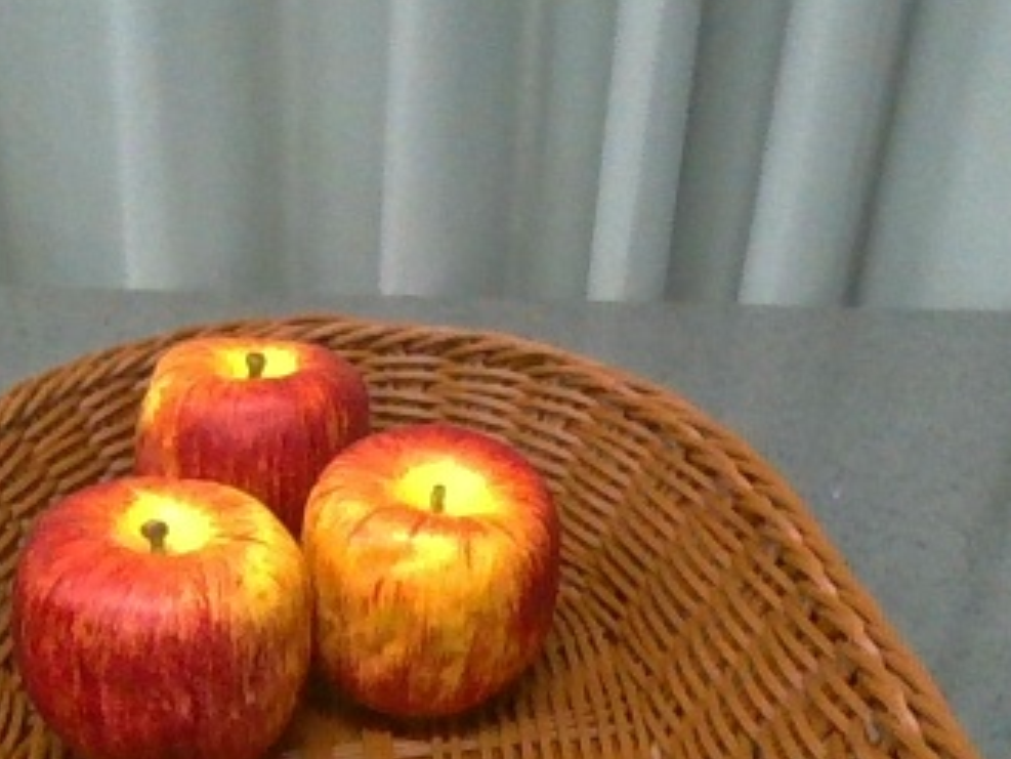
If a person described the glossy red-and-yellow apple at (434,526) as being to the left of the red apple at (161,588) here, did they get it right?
No
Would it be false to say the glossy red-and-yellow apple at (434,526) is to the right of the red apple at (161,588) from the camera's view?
No
